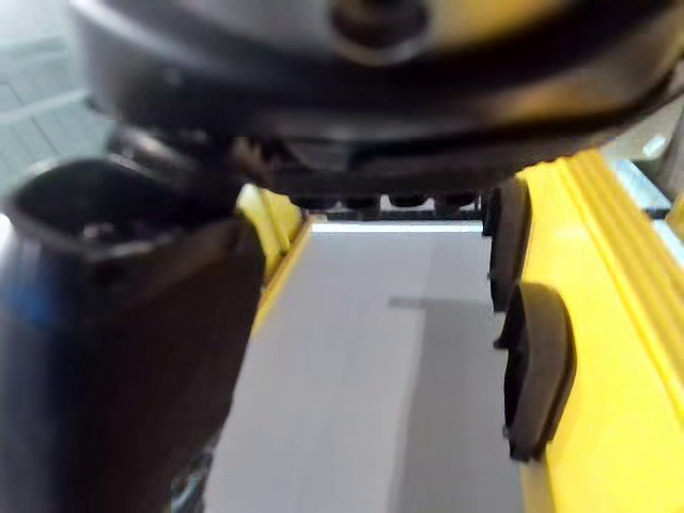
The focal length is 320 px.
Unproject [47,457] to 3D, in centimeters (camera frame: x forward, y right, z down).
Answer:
(5.2, -5.0, 3.2)

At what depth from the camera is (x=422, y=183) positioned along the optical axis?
0.065 metres

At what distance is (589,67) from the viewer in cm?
4.5

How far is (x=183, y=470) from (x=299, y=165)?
3.03 inches

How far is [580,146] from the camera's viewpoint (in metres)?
0.057

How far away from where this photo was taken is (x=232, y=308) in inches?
2.76

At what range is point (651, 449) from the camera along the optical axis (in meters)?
0.183

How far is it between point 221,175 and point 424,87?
38 millimetres

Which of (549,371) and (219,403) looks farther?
(549,371)

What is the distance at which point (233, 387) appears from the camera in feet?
0.267

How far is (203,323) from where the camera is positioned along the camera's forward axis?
2.56 inches

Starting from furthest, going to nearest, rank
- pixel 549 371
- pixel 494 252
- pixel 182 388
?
pixel 494 252, pixel 549 371, pixel 182 388

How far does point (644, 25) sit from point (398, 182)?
4.1cm

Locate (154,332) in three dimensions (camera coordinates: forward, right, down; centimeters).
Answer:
(5.8, -3.5, 1.2)

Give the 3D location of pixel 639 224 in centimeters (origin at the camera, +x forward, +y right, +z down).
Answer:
(26.4, 23.7, -3.2)

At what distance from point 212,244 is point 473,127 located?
0.164 feet

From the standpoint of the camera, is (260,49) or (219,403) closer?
(260,49)

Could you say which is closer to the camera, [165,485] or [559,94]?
[559,94]

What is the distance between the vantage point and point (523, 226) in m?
0.509

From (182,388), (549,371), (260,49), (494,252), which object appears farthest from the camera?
(494,252)

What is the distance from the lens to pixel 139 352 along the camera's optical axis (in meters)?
0.057

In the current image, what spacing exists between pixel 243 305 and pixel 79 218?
34 mm
